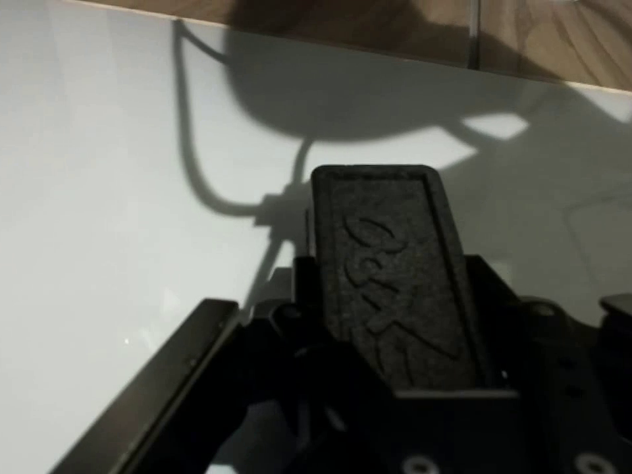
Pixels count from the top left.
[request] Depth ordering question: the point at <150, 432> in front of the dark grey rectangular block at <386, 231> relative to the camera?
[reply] yes
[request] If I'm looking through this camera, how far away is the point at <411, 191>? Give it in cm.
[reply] about 17.5 cm
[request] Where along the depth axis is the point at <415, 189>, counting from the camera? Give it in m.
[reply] about 0.176 m
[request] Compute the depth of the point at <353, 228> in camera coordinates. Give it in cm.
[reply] about 16.0 cm
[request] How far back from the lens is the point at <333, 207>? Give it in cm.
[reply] about 16.6 cm
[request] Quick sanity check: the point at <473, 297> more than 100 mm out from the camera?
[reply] yes
